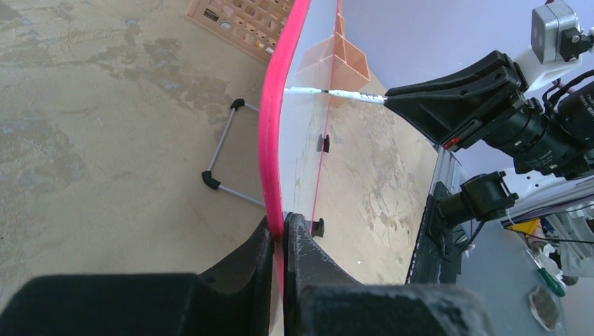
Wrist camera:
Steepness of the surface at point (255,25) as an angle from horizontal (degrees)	84 degrees
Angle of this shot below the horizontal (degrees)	42 degrees
